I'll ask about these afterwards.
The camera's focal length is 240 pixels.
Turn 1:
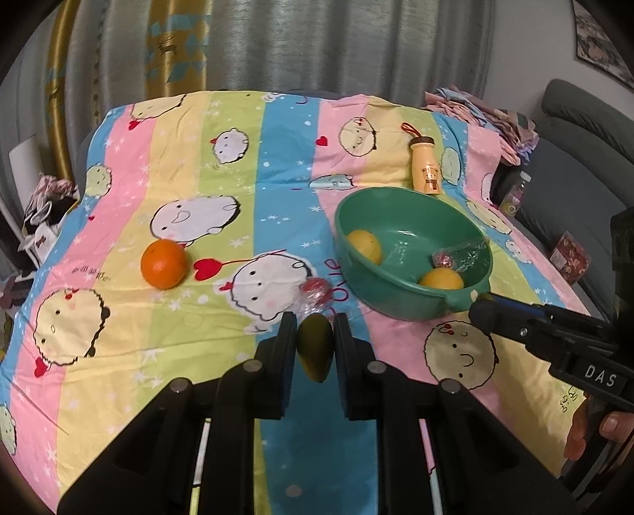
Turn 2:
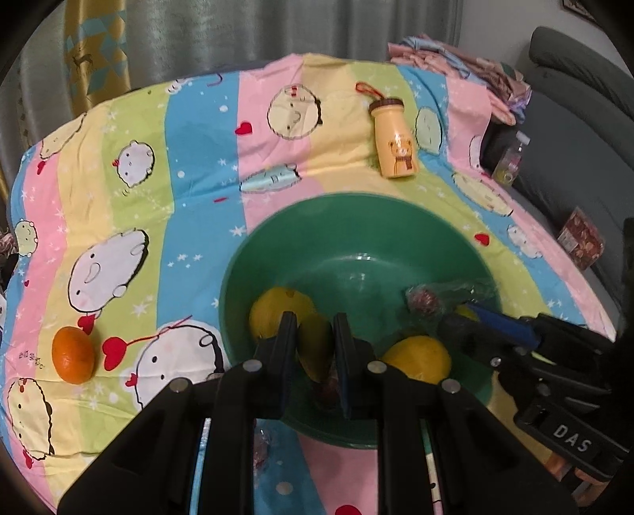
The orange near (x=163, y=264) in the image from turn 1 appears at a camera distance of 24cm.
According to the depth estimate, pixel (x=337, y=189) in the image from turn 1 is 52cm from the camera.
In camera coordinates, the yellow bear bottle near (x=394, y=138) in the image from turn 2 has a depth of 35cm.
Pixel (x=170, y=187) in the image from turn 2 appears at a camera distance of 34cm.
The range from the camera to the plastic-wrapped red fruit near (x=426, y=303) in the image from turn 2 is 21cm.
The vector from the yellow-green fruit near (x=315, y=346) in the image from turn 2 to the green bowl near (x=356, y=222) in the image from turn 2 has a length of 15cm.
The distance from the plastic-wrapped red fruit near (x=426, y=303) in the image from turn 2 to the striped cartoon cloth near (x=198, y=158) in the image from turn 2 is 38cm.
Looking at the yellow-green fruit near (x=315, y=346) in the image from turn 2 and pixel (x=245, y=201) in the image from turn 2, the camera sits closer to the yellow-green fruit near (x=315, y=346) in the image from turn 2.
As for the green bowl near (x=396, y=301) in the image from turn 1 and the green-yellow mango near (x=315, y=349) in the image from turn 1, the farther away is the green bowl.
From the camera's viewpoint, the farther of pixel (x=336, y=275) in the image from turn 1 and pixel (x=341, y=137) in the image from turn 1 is pixel (x=341, y=137) in the image from turn 1.
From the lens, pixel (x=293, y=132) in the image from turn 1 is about 46cm away.
